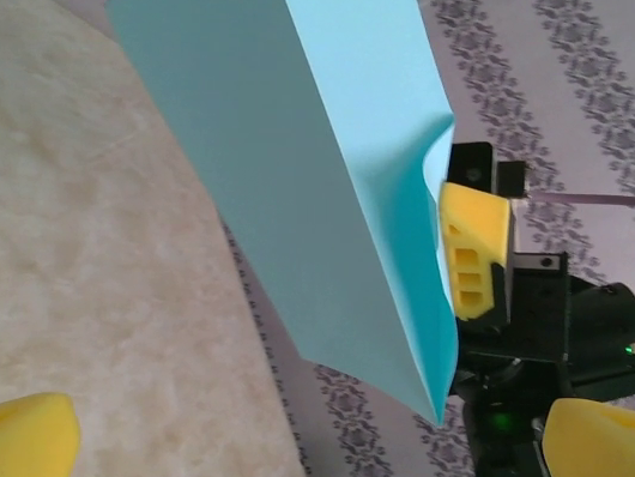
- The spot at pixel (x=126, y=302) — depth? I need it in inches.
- Around 19.0 inches.
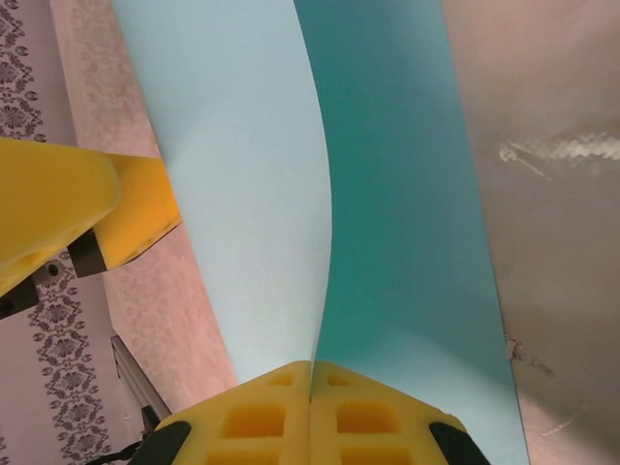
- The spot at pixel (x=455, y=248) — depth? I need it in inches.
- Around 3.7 inches.
